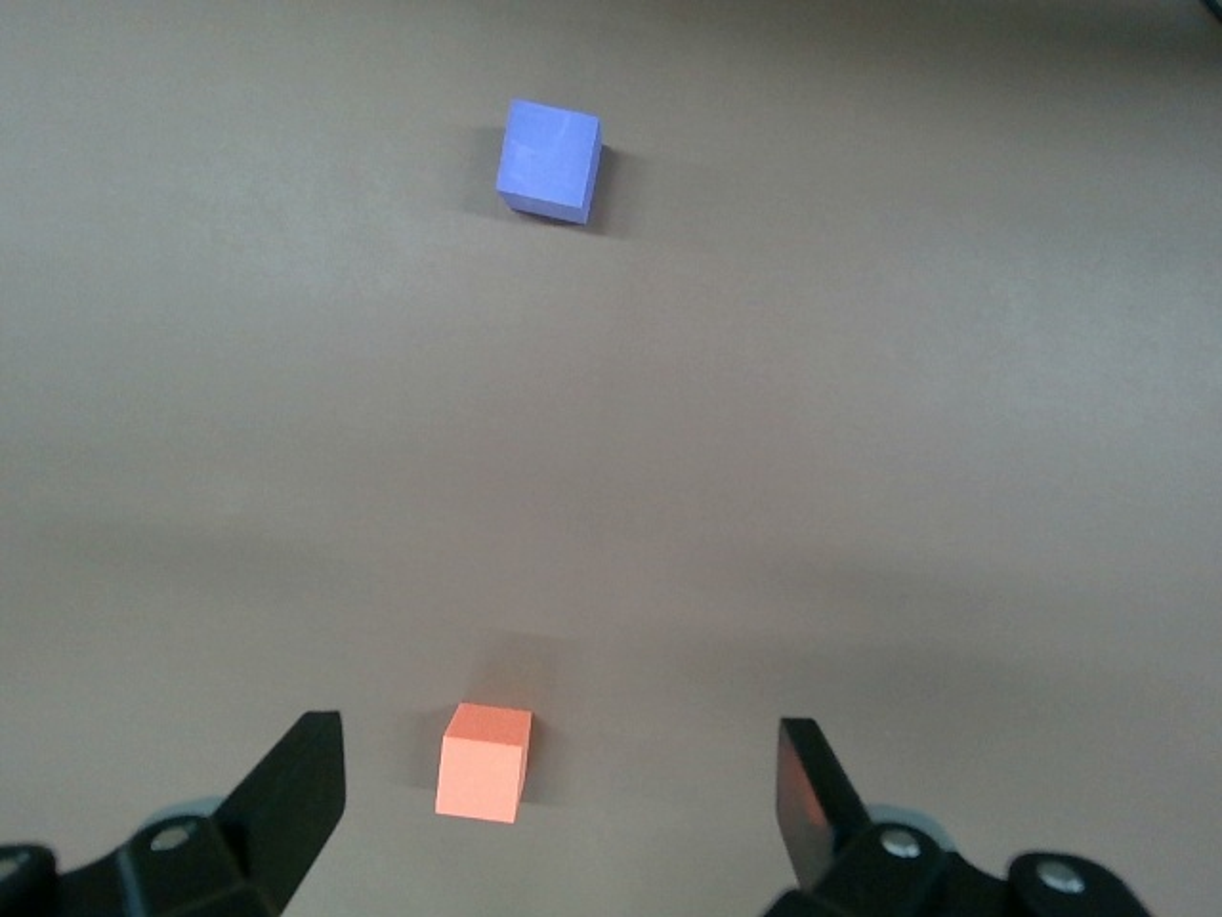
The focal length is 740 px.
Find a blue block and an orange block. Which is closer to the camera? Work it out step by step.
Blue block: at (554, 144), depth ~ 49.3 cm
Orange block: at (485, 744), depth ~ 55.5 cm
Compare the depths: 49.3 < 55.5
Closer: blue block
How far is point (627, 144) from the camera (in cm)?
54.9
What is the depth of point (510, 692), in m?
0.607
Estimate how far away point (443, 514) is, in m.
0.587
